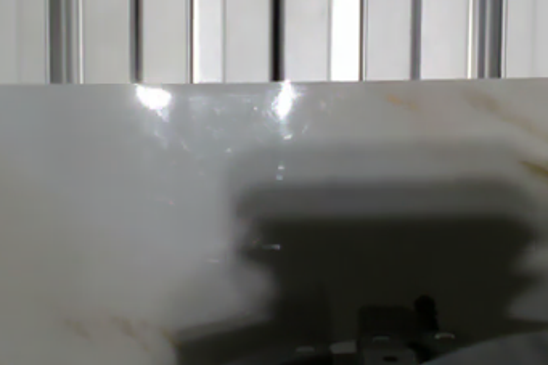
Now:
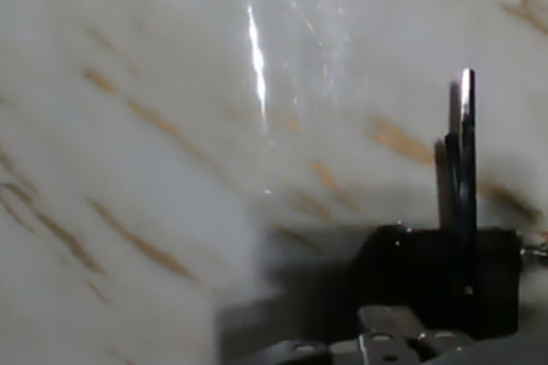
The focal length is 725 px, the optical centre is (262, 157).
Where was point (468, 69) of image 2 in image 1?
hidden
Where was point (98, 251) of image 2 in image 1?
out of view
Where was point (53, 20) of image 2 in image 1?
out of view
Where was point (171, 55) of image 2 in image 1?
out of view
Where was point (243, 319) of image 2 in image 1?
out of view
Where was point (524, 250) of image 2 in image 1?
out of view
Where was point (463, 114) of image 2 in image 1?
hidden
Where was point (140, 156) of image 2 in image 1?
out of view
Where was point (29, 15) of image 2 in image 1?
out of view
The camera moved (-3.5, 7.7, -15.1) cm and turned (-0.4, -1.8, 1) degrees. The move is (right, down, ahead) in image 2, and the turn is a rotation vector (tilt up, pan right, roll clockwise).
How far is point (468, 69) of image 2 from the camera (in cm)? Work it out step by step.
In image 1: hidden, so can't triangulate
Estimated depth ~ 38.5 cm
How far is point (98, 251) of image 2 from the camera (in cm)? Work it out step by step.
In image 1: out of view, so can't triangulate
Estimated depth ~ 39.9 cm
